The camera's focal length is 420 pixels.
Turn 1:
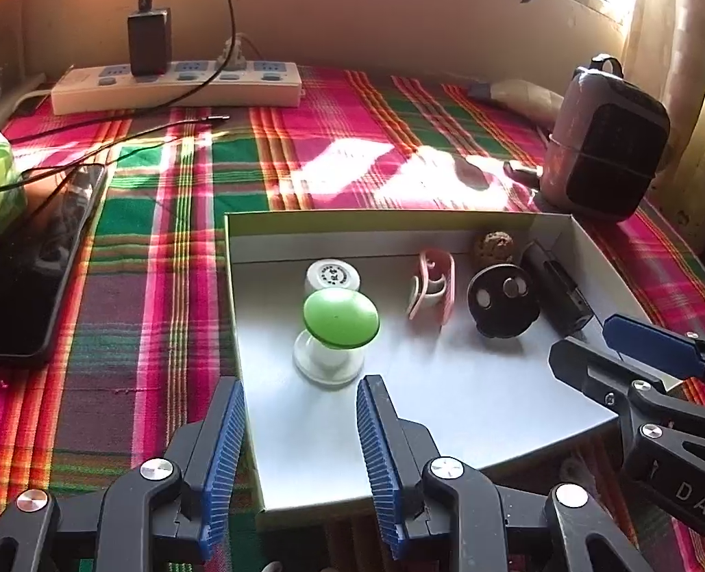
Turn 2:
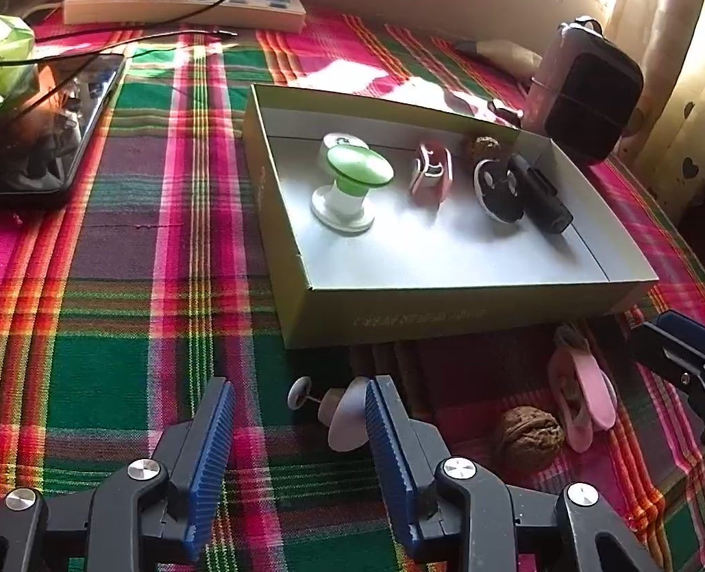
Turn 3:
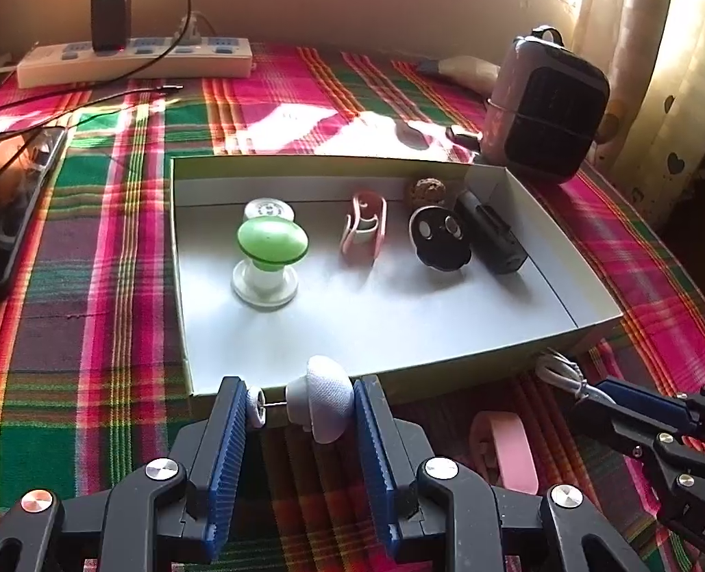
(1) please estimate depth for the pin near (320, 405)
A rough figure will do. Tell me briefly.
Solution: I'd estimate 11 cm.
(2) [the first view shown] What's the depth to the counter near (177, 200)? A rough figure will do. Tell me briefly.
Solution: Maybe 26 cm.
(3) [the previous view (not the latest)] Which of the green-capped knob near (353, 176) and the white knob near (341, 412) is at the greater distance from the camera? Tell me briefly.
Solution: It's the green-capped knob.
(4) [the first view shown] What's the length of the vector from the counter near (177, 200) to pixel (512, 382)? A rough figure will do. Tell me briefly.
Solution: It comes to 23 cm.
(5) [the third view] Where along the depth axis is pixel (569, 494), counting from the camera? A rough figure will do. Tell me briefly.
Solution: Around 7 cm.
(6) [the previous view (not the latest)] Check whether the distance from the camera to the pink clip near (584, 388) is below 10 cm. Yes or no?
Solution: No.
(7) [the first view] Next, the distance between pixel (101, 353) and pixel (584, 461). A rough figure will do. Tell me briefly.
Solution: 25 cm or so.
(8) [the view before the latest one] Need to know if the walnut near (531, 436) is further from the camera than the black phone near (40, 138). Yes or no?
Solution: No.
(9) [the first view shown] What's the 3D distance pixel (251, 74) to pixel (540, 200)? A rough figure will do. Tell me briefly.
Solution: Looks like 30 cm.
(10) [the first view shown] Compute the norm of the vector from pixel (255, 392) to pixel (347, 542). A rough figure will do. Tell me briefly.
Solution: They're about 8 cm apart.
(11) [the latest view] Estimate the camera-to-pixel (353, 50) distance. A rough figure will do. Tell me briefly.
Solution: About 55 cm.
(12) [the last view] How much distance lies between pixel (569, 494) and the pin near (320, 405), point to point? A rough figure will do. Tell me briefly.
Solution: Close to 7 cm.
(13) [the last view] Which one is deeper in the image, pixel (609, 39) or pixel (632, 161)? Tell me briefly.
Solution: Pixel (632, 161) lies farther out.
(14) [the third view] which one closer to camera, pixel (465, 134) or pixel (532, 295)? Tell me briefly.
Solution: Pixel (532, 295) is nearer.
